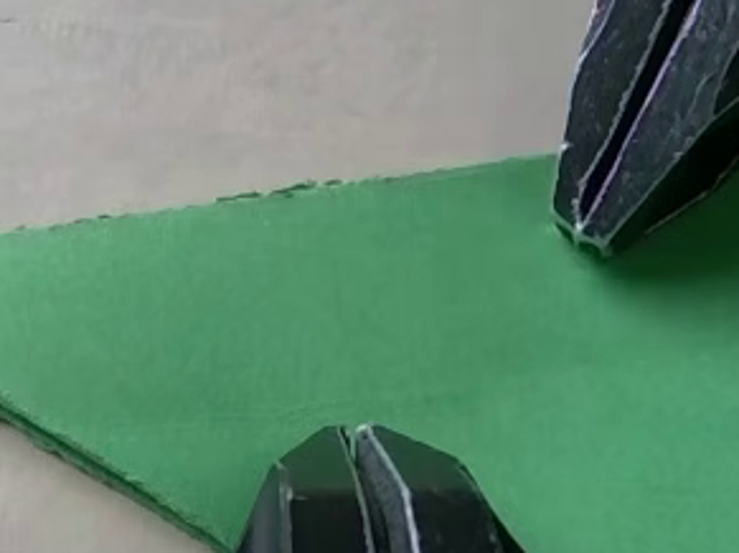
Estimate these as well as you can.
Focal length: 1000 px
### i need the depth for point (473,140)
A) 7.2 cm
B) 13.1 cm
B

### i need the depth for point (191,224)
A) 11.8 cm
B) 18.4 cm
A

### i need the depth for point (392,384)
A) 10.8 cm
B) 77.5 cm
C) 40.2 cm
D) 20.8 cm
A

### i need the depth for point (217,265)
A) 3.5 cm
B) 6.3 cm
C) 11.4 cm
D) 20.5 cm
C

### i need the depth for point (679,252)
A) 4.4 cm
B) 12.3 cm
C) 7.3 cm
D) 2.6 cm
B

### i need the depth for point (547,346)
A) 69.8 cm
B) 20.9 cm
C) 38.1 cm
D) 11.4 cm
D

